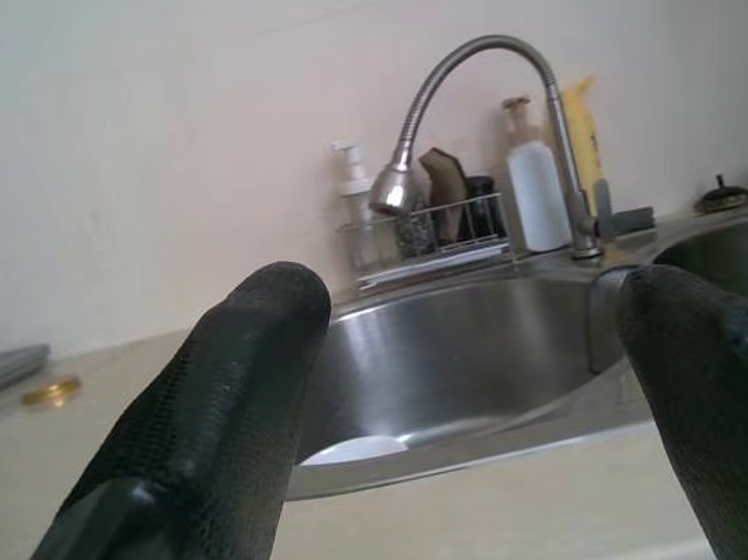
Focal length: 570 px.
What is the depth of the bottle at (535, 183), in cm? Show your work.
Physical size: about 18.6 cm
Edges: (515, 98), (551, 250)
Apparent size = sqrt((551 - 515)^2 + (250 - 98)^2) = 156 px
Distance = focal length * physical size / apparent size = 570 * 18.6 / 156 = 68.0 cm
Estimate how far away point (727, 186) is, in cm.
71.7
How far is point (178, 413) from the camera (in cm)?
6.0
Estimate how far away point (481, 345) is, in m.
0.63
